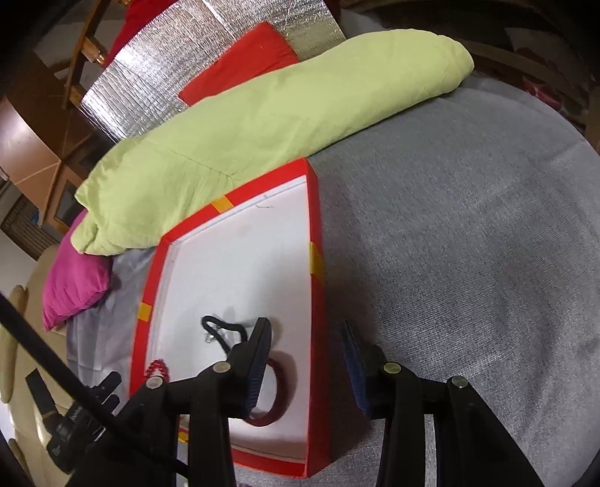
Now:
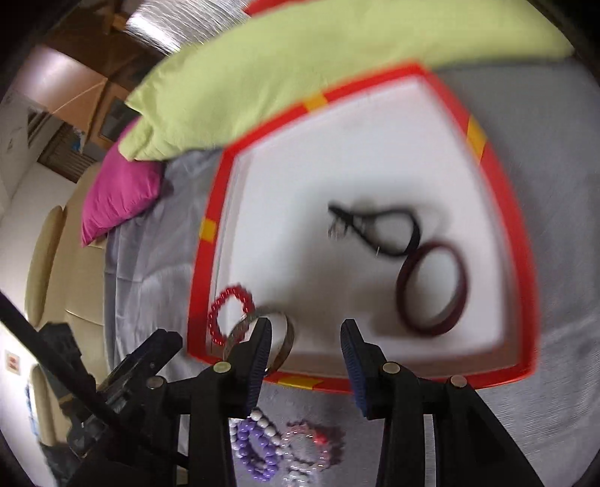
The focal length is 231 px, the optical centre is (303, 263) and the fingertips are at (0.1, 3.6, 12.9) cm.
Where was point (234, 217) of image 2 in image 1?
[162, 308]
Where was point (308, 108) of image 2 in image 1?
[216, 210]
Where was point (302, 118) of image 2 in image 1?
[213, 219]
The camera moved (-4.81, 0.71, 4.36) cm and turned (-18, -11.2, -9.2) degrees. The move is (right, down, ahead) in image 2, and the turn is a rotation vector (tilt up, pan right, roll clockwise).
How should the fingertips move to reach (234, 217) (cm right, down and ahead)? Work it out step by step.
In image 1: (162, 308)
Lens distortion: too large to triangulate
Depth by eye ≈ 25.2 cm
Right of the camera ≈ -7.9 cm
Down from the camera ≈ -5.3 cm
Offset = (right, down, depth) - fingertips = (-7.9, -5.3, 25.2) - (0.1, 3.6, 12.9) = (-8.0, -8.9, 12.3) cm
Between the fingers? no
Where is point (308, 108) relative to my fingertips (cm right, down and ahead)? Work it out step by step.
In image 1: (216, 210)
Lens distortion: too large to triangulate
Depth by eye ≈ 21.6 cm
Right of the camera ≈ 0.5 cm
Down from the camera ≈ -17.4 cm
Offset = (right, down, depth) - fingertips = (0.5, -17.4, 21.6) - (0.1, 3.6, 12.9) = (0.4, -21.0, 8.7) cm
Between the fingers? no
